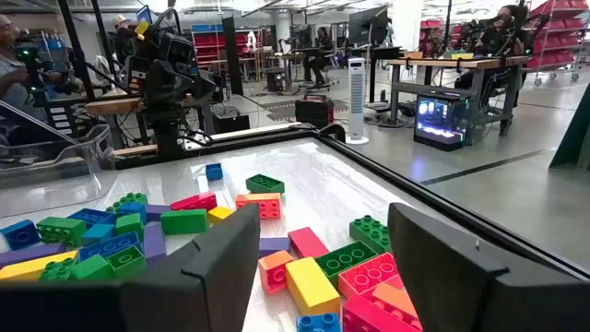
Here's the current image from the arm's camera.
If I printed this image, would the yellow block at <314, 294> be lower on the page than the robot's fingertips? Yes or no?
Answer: Yes.
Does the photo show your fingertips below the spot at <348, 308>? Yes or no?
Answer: No.
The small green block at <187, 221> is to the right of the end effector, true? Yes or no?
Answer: No.
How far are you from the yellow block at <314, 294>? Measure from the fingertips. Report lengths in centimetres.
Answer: 17.7 cm.
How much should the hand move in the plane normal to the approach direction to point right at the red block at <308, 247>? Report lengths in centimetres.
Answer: Right 0.3 cm / down 14.8 cm.
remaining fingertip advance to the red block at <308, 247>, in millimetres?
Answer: 186 mm.
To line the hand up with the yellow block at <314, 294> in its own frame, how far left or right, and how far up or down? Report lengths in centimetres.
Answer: Right 0.5 cm / down 14.0 cm.
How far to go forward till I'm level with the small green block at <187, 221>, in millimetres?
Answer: 256 mm.
